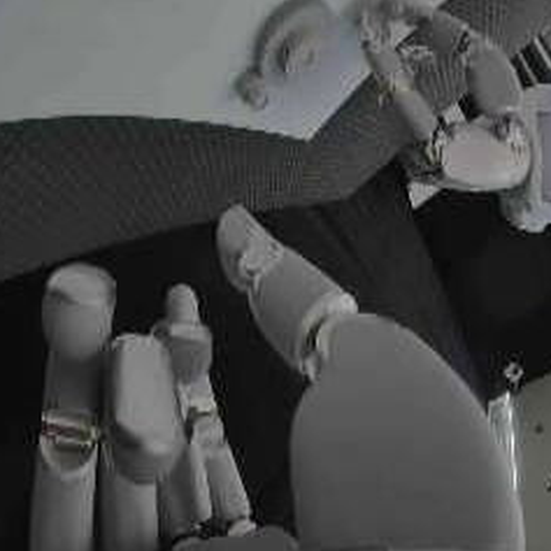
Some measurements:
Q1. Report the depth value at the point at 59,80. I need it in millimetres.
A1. 122 millimetres.

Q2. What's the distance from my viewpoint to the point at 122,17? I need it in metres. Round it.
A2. 0.12 metres.

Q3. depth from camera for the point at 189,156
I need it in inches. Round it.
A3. 10 inches.

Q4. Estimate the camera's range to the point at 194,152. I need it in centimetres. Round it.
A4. 25 centimetres.

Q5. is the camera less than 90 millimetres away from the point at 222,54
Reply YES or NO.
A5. NO.

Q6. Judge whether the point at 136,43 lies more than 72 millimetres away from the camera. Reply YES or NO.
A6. YES.

